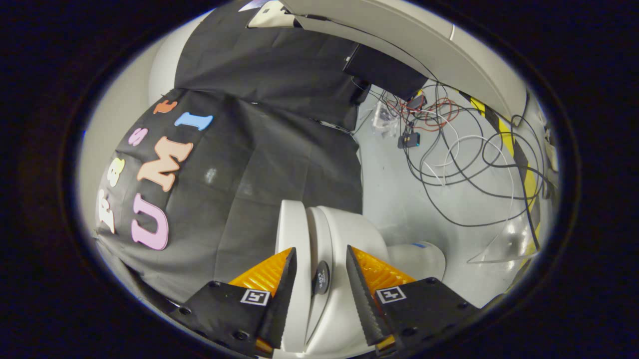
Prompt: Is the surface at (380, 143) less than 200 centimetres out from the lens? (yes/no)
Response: yes

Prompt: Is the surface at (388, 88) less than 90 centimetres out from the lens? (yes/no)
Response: yes

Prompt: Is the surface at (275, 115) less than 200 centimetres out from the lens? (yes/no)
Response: yes

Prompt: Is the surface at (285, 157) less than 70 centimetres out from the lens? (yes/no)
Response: no

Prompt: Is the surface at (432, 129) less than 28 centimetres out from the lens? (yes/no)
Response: no

